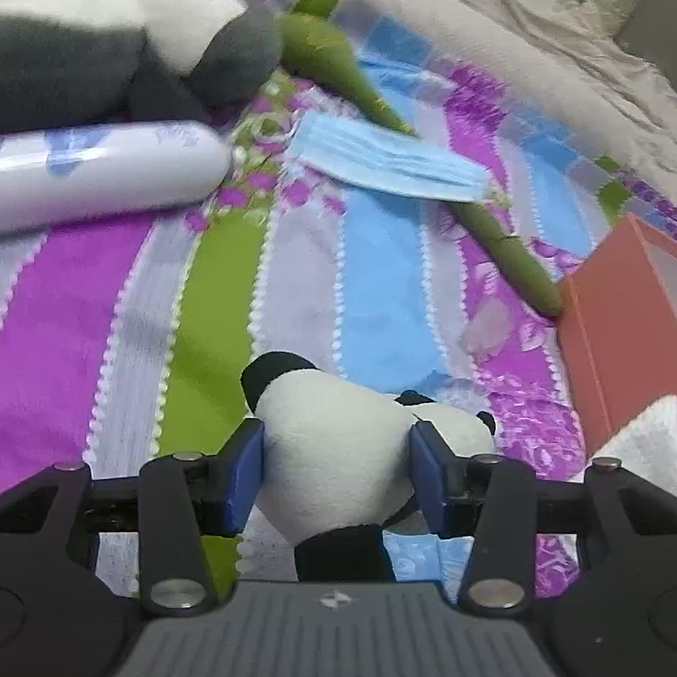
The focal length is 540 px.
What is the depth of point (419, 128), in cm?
58.4
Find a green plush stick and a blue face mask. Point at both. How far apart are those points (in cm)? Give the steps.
Green plush stick: at (506, 250), depth ≈ 48.4 cm
Blue face mask: at (354, 152), depth ≈ 47.9 cm
Gap across the image ≈ 16.6 cm
Depth gap = 48.4 - 47.9 = 0.5 cm
Distance = sqrt(gap across the image^2 + depth gap^2) = sqrt(16.6^2 + 0.5^2) = 16.6 cm
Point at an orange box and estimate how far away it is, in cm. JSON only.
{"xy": [650, 325], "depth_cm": 36.1}
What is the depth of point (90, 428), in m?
0.247
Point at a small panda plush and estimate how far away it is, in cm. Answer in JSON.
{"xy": [333, 435], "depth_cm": 13.8}
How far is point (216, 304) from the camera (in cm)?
33.6
